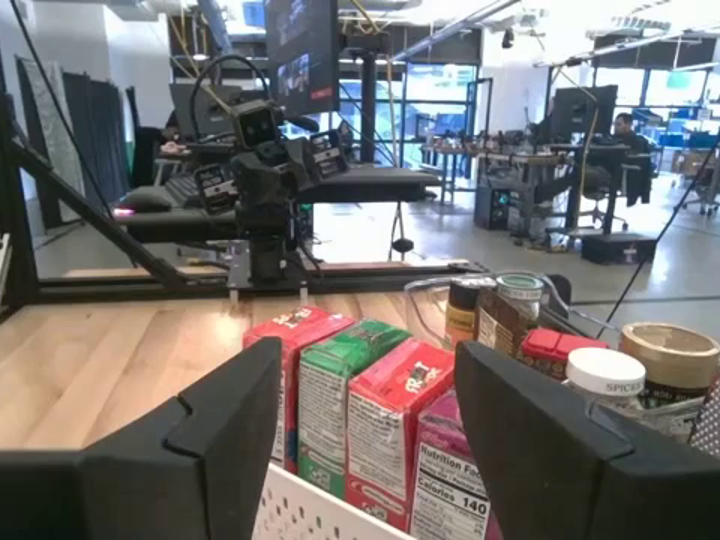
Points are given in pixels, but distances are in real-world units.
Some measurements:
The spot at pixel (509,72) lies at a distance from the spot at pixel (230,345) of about 5539mm.
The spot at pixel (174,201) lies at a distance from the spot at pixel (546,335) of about 1008mm.
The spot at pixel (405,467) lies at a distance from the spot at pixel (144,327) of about 489mm.
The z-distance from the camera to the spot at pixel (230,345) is 581mm.
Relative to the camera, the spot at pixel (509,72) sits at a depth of 5340mm.
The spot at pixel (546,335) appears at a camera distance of 426mm.
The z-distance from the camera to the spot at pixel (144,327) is 628mm.
